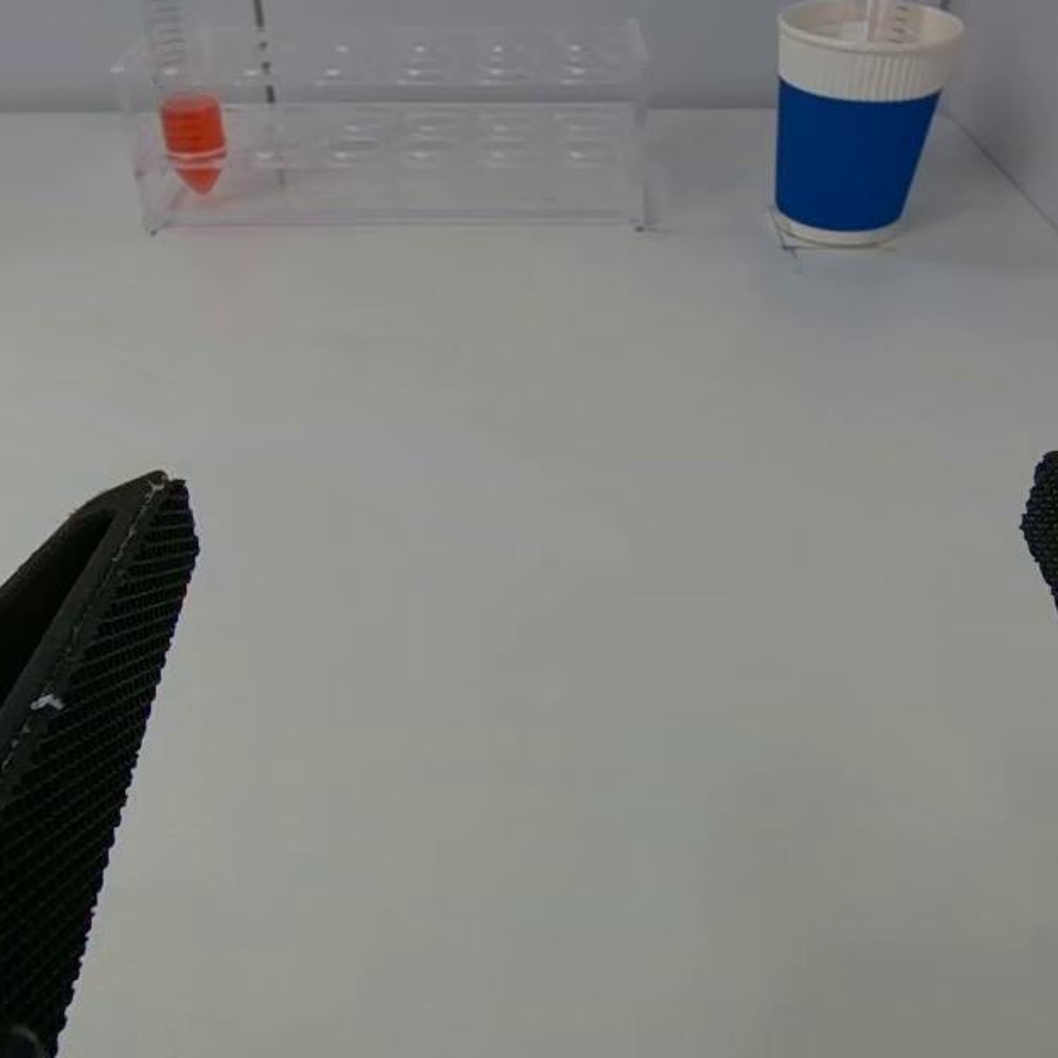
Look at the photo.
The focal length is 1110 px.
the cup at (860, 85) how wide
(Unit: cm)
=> roughly 6.3 centimeters
